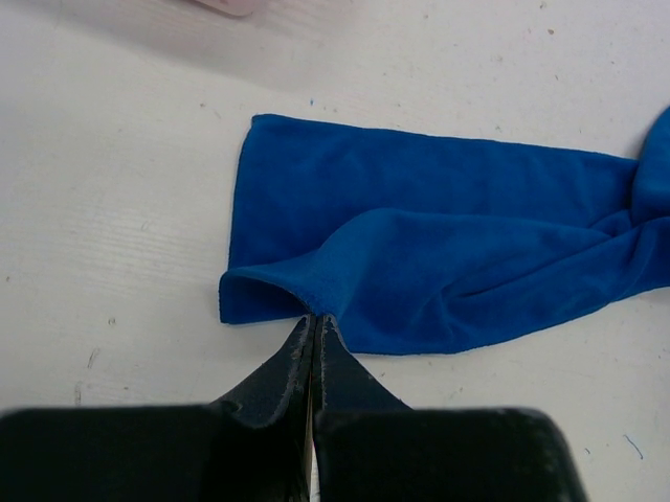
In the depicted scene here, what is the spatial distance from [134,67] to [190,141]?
64 mm

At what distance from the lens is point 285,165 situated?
0.283 metres

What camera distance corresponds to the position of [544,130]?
35.3cm

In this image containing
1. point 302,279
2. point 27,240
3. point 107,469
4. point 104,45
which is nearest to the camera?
point 107,469

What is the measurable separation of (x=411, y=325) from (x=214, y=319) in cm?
13.0

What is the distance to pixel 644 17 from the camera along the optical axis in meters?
0.413

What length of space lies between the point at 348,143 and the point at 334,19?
107 millimetres

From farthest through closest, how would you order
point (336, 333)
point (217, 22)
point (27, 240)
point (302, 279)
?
point (217, 22)
point (27, 240)
point (302, 279)
point (336, 333)

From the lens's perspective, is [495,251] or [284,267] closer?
[284,267]

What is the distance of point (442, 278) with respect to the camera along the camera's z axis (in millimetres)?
280

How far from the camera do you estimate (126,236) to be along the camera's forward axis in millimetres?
253

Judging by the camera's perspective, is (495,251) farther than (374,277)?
Yes

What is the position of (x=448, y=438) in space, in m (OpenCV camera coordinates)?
(0.009, 0.015, 0.032)

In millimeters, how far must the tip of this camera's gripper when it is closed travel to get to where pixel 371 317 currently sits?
127

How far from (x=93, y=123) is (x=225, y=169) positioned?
8.7 centimetres

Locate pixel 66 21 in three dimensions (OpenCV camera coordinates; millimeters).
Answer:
(-183, -155, 268)

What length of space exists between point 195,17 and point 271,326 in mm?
227

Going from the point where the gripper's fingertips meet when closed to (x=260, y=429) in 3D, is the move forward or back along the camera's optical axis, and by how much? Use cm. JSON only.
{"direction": "back", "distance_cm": 10.8}

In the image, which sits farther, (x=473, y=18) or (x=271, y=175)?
(x=473, y=18)

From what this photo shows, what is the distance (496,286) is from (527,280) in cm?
2.4

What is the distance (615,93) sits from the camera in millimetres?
384

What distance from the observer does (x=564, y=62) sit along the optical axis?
374 mm

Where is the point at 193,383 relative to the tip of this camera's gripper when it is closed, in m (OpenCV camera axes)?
(-0.082, 0.054, 0.099)

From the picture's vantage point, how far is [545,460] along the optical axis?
0.031 metres

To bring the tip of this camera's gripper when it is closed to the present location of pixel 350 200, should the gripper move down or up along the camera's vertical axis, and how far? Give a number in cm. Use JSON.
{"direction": "up", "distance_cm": 6.3}

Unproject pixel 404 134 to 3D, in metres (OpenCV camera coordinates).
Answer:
(0.048, -0.093, 0.314)

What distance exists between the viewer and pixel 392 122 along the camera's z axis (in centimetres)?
31.6
